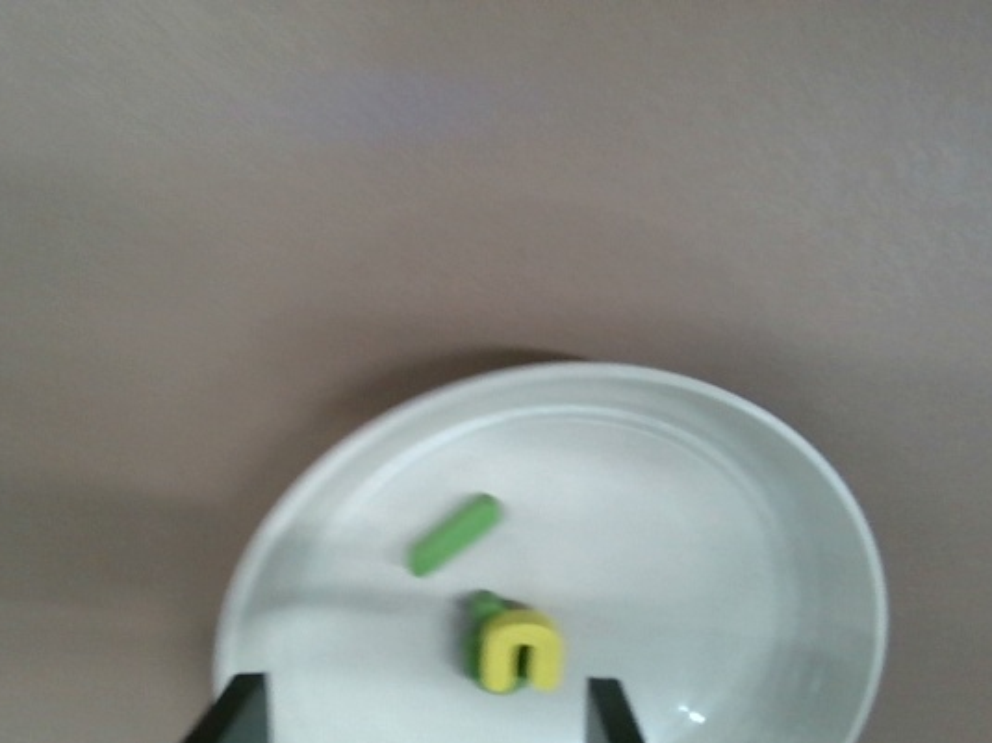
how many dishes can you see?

There is one dish.

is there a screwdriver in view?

No, there's no screwdriver in view.

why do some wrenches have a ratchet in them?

It lets you keep turning a fastener without lifting the wrench off and resetting it each time.

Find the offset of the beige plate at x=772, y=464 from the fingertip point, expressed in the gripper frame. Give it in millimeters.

To touch the beige plate at x=772, y=464, the robot must shift its gripper 95 millimetres to the right, 50 millimetres up and 46 millimetres forward.

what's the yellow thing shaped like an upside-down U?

a small yellow letter n

